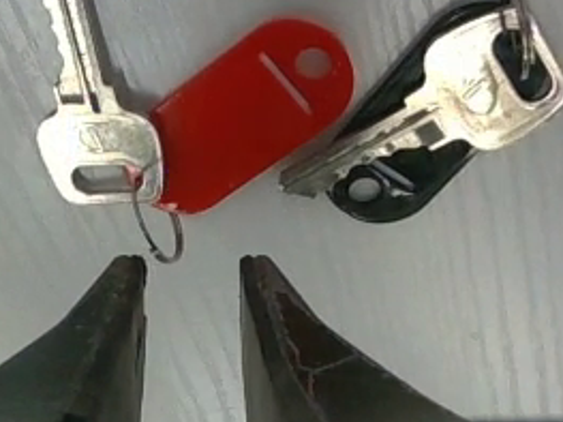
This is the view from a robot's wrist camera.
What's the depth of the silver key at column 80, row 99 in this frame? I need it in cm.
Roughly 15.1 centimeters from the viewpoint.

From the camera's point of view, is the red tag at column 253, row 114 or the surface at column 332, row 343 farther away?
The red tag at column 253, row 114, by depth.

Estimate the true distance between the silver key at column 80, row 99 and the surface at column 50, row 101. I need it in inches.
Straight line: 0.3 inches.

